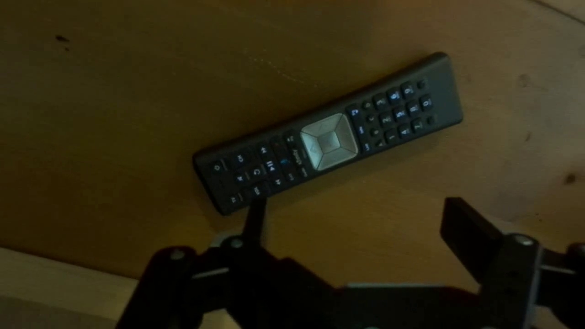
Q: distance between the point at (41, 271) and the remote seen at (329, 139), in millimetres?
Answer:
Looks like 239 mm.
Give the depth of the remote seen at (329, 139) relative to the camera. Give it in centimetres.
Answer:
It's 23.1 cm away.
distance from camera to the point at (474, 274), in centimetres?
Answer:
Maybe 13.4 cm.
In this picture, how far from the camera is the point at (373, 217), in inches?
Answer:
11.1 in.
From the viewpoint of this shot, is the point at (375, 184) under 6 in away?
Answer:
no
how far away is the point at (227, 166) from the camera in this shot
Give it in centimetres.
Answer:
It's roughly 23.4 cm from the lens.
